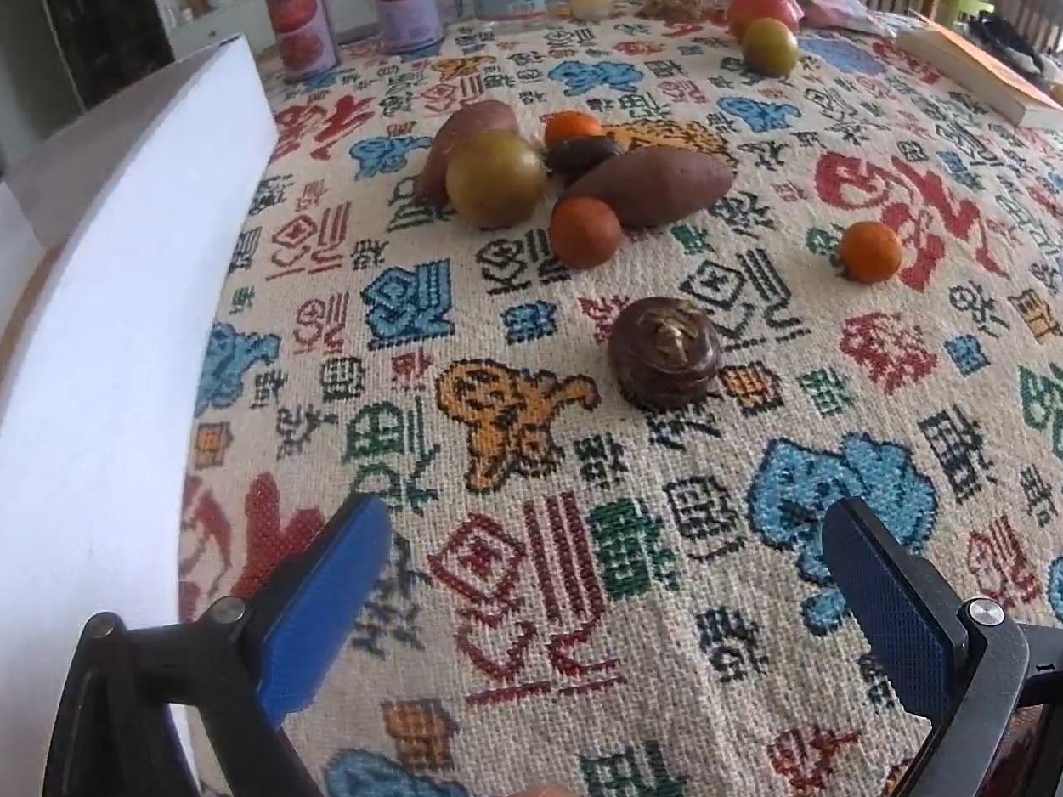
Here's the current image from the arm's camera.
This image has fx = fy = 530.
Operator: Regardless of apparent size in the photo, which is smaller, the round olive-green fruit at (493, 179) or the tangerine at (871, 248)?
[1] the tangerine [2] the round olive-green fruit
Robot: [1]
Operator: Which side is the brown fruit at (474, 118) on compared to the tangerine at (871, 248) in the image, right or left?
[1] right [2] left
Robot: [2]
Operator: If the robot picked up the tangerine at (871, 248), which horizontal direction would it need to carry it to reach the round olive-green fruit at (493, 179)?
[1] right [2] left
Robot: [2]
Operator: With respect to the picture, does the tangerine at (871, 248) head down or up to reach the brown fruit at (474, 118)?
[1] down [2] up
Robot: [2]
